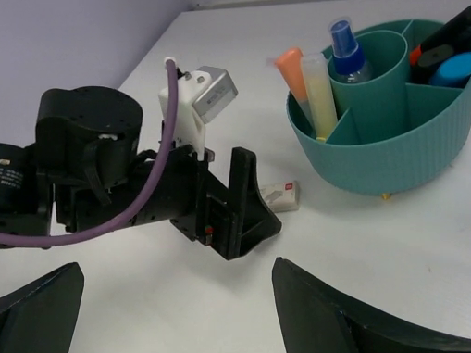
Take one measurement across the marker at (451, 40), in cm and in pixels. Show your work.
Actual size: about 2.2 cm
Edges: (441, 27), (459, 50)
Apparent size = sqrt((459 - 441)^2 + (50 - 27)^2) = 29 px
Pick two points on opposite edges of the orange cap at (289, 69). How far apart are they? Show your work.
Actual size: about 3.8 cm
Edges: (287, 51), (293, 94)
Apparent size = sqrt((293 - 287)^2 + (94 - 51)^2) = 43 px
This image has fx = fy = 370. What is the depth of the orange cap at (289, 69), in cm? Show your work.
Depth = focal length * actual size / apparent size = 370 * 3.8 / 43 = 32.7 cm
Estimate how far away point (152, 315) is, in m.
0.429
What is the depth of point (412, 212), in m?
0.333
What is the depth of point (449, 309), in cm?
28.1
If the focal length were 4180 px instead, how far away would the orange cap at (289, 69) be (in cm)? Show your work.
Depth = focal length * actual size / apparent size = 4180 * 3.8 / 43 = 369.4 cm
